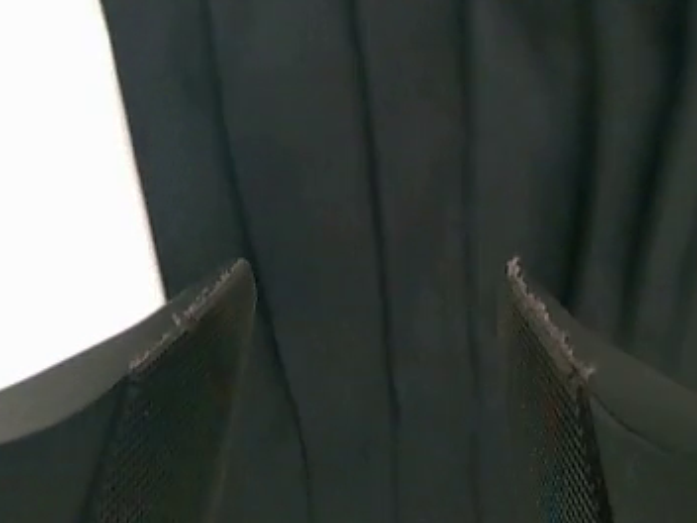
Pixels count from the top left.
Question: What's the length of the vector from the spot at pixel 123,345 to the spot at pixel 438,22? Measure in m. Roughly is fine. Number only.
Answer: 0.22

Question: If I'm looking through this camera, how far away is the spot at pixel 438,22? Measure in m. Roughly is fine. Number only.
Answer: 0.29

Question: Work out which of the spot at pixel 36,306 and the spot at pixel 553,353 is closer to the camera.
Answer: spot at pixel 553,353

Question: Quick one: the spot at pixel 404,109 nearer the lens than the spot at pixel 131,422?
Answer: no

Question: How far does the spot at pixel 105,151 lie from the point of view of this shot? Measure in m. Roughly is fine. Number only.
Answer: 0.27

